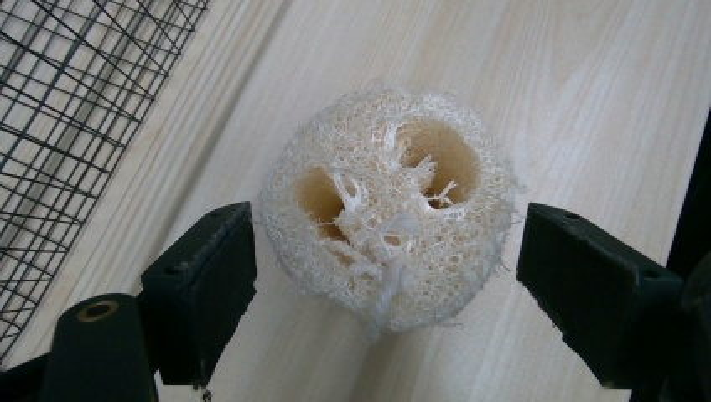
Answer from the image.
the loofah sponge located at x=389, y=208 z-depth: 3.4 inches
dist the loofah sponge located at x=389, y=208 to the point at x=656, y=173: 6.0 inches
viewer distance to the point at x=131, y=91: 6.9 inches
